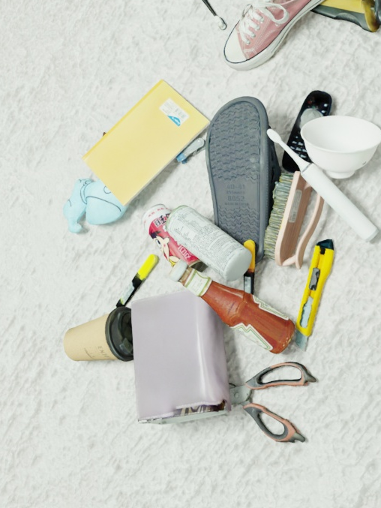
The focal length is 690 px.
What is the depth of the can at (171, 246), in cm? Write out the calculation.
Opposite edges: (158, 204), (201, 270)
Real size across the line of sight ≈ 13.2 cm
Size in the image = √((201 − 158)² + (270 − 204)²) = 79 px
Distance = focal length × real size ÷ size in the image = 690 × 13.2 ÷ 79 = 115.3 cm
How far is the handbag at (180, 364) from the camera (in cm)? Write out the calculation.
Opposite edges: (176, 292), (176, 421)
Real size across the line of sight ≈ 20.4 cm
Size in the image = 421 − 292 = 129 px
Distance = focal length × real size ÷ size in the image = 690 × 20.4 ÷ 129 = 109.1 cm
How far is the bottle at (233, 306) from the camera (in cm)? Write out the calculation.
Opposite edges: (171, 268), (290, 341)
Real size across the line of sight ≈ 21.0 cm
Size in the image = √((290 − 171)² + (341 − 268)²) = 140 px
Distance = focal length × real size ÷ size in the image = 690 × 21.0 ÷ 140 = 103.5 cm
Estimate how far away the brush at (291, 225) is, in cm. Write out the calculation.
Opposite edges: (304, 180), (276, 264)
Real size across the line of sight ≈ 13.6 cm
Size in the image = √((304 − 276)² + (264 − 180)²) = 89 px
Distance = focal length × real size ÷ size in the image = 690 × 13.6 ÷ 89 = 105.4 cm
